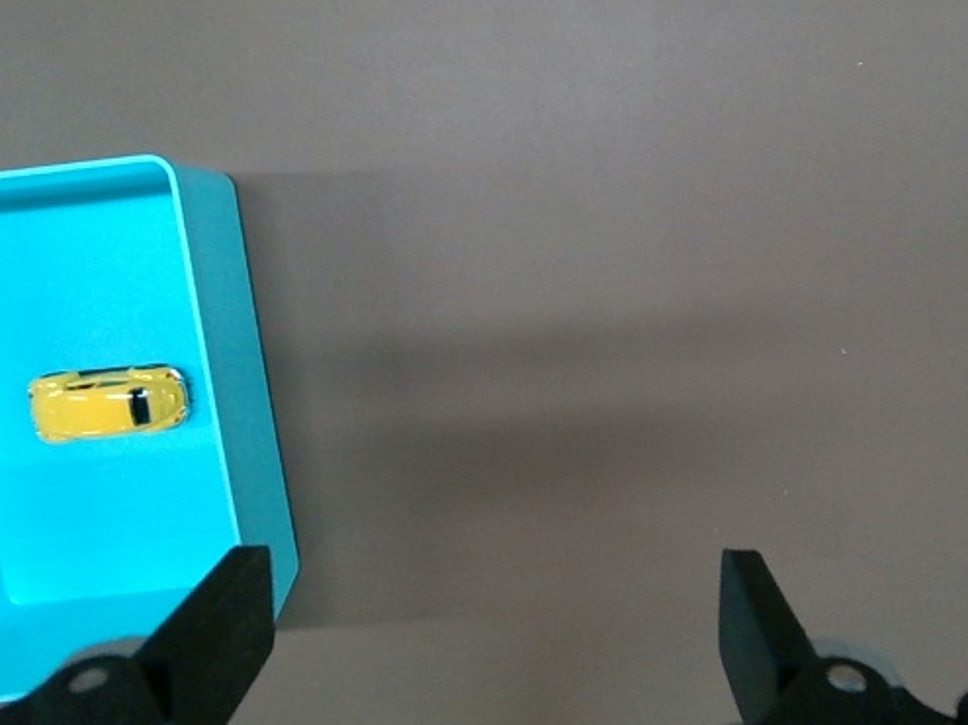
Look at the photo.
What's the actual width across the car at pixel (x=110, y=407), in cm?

About 4.5 cm

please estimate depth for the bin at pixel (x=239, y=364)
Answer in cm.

About 46.3 cm

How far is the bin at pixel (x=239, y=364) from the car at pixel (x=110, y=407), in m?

About 0.107 m

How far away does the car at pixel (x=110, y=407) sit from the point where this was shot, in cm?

About 49.2 cm

